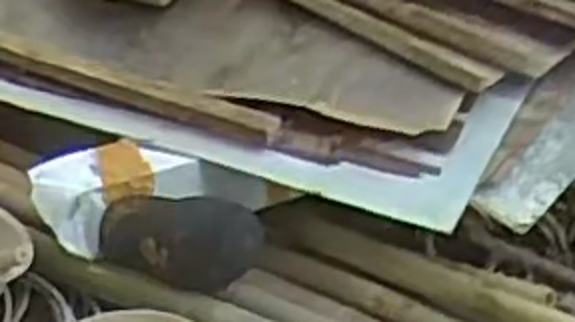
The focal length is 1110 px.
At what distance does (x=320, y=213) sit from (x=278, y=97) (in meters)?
0.212

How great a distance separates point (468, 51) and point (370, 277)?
0.414 meters

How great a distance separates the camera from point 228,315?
1.790 m

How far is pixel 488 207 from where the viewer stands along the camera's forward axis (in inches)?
72.61

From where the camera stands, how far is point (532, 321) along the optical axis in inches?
74.66

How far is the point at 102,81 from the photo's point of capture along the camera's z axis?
6.834 ft

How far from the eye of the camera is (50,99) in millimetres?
2155

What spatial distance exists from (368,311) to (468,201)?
25.4cm

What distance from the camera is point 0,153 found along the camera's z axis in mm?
2141

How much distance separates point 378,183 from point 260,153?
0.671ft

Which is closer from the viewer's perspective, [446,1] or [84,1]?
[446,1]

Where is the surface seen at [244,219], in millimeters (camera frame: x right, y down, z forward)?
(-74, 99, 1913)

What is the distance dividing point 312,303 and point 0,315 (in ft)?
1.794

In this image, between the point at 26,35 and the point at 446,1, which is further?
the point at 26,35

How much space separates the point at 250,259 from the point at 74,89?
0.512 meters

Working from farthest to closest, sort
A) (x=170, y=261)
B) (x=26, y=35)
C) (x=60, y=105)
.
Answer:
(x=26, y=35)
(x=60, y=105)
(x=170, y=261)

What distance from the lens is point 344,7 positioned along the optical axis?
1974 millimetres

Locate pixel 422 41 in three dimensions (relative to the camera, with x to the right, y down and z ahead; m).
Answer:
(0.224, -0.199, 1.919)

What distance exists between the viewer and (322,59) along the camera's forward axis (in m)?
1.926

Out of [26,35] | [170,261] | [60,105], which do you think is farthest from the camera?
[26,35]

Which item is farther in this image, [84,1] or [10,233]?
[84,1]

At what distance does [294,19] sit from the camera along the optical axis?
2.010 metres

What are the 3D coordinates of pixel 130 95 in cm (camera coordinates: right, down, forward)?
(-28.5, -12.0, 202.6)
